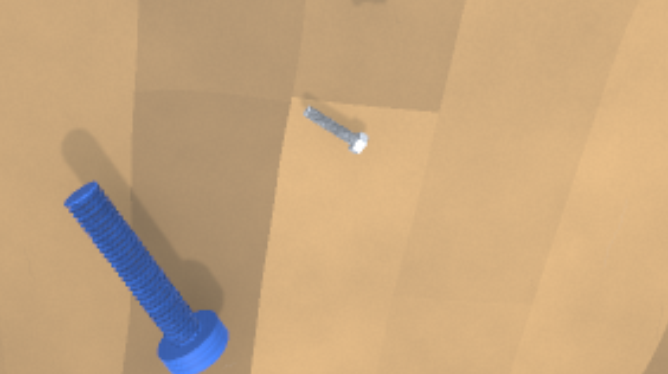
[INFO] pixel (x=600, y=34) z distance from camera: 16.5 cm
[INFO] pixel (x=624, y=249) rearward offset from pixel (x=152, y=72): 3.1 cm
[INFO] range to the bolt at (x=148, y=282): 16.5 cm
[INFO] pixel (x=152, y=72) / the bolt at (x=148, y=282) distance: 5.2 cm
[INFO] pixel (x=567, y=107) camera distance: 17.1 cm
